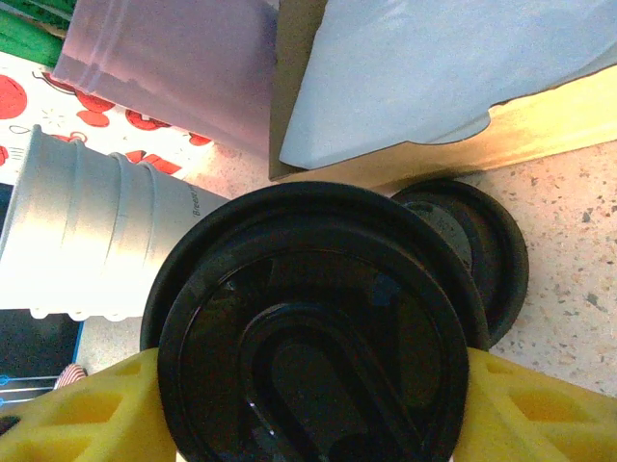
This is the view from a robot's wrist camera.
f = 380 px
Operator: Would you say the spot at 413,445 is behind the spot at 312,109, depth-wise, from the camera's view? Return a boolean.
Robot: false
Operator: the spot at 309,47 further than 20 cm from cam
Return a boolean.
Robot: true
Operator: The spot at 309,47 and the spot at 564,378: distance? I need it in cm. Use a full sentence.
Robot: A straight line from the spot at 309,47 to the spot at 564,378 would be 22.7 cm long.
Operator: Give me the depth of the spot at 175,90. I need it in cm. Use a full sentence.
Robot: The camera depth at the spot at 175,90 is 23.0 cm.
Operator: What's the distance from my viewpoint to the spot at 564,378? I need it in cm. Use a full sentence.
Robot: The spot at 564,378 sits 13.9 cm from the camera.
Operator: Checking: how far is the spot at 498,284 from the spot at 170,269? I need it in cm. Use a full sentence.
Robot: From the spot at 498,284 to the spot at 170,269 it is 12.6 cm.
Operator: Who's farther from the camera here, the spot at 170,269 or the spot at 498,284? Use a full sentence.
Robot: From the camera's viewpoint, the farther of the spot at 170,269 and the spot at 498,284 is the spot at 498,284.
